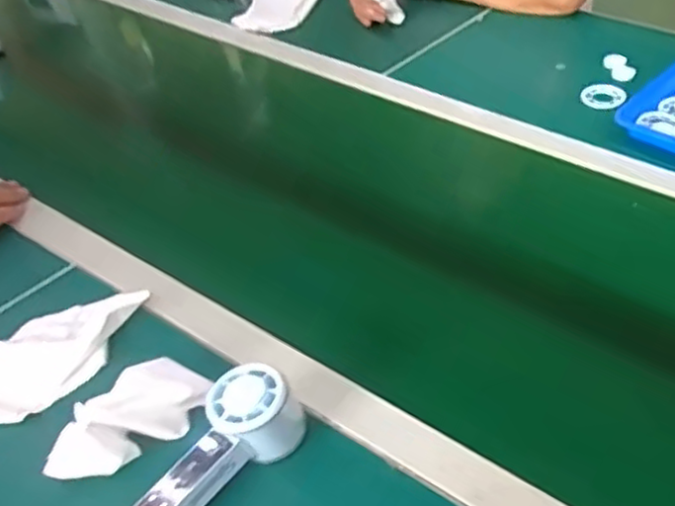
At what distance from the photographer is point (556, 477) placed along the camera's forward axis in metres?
1.17

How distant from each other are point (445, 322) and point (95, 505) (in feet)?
2.31

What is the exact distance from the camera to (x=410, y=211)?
41.24 inches

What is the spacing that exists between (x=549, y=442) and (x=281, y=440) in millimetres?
805

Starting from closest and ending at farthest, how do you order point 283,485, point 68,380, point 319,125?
point 283,485
point 68,380
point 319,125

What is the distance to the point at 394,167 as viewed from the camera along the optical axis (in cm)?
100.7

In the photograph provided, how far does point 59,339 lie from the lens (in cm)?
67.0

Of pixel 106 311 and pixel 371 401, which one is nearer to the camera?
pixel 371 401

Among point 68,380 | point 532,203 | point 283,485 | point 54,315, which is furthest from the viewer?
point 532,203

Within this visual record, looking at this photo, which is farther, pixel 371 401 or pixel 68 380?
pixel 68 380

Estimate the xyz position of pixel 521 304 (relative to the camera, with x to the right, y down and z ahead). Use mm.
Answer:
(331, 93, 1157)

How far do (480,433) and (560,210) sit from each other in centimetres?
43.4

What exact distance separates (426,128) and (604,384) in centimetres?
59.2

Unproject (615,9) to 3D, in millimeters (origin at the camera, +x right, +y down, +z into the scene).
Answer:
(1079, -939, 2543)

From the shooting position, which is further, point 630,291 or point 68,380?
point 630,291

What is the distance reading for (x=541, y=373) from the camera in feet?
3.85

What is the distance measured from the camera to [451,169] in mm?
1043

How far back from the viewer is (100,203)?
1.59m

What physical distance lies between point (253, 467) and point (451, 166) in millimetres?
643

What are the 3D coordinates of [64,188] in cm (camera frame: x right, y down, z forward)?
(-51.8, -11.4, 152.8)

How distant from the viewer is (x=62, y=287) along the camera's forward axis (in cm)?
74.5

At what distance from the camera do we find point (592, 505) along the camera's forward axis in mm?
1142

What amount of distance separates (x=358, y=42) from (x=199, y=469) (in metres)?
0.80
